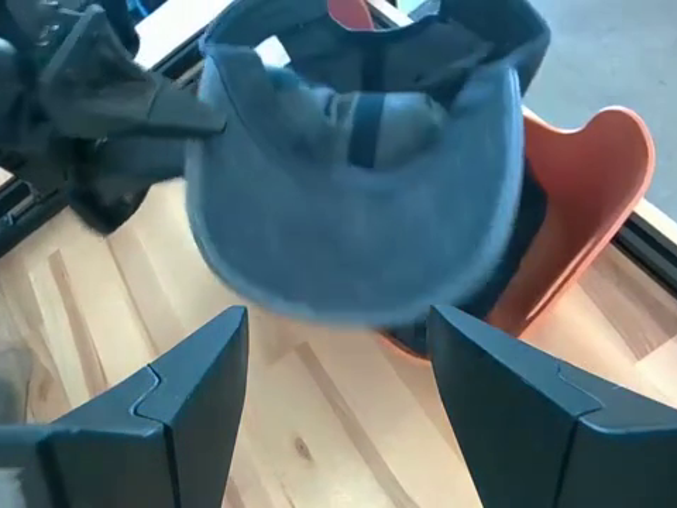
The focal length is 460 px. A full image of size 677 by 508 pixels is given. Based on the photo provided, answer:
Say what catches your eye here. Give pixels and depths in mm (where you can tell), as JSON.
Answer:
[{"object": "cap", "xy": [361, 198]}, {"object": "bin", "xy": [581, 184], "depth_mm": 312}, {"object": "crown", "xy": [378, 54]}]

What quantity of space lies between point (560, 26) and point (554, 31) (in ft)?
0.083

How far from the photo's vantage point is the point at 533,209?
339mm

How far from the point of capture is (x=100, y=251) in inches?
18.49

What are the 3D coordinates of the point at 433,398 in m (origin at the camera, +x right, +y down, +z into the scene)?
(0.070, 0.107, 0.346)

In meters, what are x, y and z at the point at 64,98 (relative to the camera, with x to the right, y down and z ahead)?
(-0.118, -0.067, 0.189)

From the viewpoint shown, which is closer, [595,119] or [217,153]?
[217,153]

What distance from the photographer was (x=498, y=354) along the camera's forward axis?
8.0 centimetres

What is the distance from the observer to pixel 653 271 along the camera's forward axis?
1.102ft

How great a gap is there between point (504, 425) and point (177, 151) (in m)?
0.207

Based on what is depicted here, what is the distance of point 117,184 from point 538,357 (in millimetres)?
242

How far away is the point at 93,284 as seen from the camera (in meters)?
0.456

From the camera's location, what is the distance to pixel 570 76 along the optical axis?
1.369 meters

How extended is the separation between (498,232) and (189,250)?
318mm

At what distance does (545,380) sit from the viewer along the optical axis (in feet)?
0.232

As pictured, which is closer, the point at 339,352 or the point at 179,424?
the point at 179,424

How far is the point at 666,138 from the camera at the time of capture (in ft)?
4.071

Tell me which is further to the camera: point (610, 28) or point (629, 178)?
point (610, 28)
